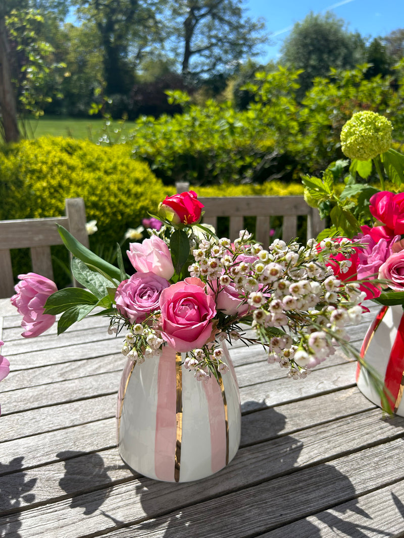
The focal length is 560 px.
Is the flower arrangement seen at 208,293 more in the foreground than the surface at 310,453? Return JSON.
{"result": true}

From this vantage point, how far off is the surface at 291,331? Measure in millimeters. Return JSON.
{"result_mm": 620}

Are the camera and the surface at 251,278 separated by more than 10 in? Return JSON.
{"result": true}

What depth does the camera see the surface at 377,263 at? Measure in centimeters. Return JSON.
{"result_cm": 76.7}

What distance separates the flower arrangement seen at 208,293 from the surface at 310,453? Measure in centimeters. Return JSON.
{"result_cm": 32.2}

